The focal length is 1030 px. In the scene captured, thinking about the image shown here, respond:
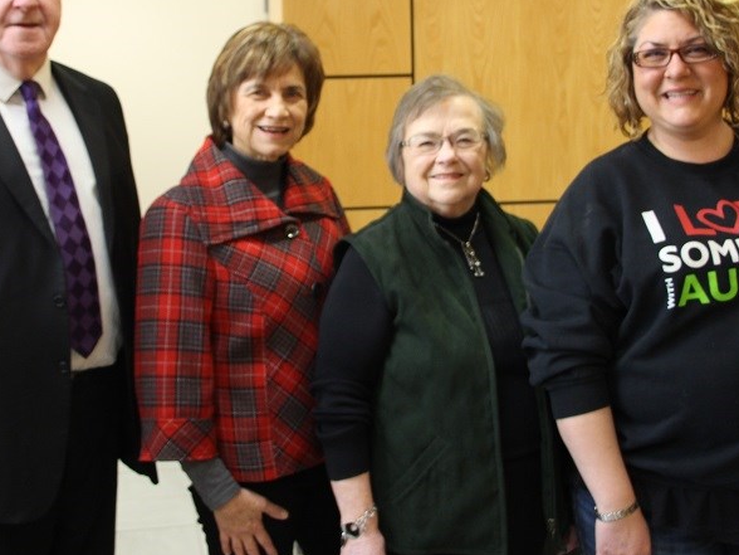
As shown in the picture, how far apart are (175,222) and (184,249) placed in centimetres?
6

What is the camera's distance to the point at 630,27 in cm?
171

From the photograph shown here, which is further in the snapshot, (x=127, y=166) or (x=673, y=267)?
(x=127, y=166)

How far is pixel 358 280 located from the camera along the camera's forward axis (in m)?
1.86

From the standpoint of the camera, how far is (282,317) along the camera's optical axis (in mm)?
1959

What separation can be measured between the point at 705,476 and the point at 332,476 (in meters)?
0.64

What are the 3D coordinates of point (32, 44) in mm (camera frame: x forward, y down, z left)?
(1949, -444, 644)

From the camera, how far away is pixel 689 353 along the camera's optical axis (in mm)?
1597

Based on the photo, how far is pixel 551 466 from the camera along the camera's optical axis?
1849 millimetres

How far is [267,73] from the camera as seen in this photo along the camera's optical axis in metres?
2.01

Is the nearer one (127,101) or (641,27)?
(641,27)

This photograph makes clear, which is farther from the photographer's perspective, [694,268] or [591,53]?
[591,53]

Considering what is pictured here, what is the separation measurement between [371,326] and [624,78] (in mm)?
611

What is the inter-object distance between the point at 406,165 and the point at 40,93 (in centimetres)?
74

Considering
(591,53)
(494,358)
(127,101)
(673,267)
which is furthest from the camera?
(127,101)

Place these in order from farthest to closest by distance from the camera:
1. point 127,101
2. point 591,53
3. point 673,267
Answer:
point 127,101 → point 591,53 → point 673,267

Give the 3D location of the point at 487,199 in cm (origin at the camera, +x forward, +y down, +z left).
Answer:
(202, -15, -23)

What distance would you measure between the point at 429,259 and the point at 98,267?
66cm

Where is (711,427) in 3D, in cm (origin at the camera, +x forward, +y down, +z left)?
(160, 23, -53)

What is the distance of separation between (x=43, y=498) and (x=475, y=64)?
2235 mm

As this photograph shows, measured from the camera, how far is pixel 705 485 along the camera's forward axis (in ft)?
5.35

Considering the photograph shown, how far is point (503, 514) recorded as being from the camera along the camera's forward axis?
1.84 metres

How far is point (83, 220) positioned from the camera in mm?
1994
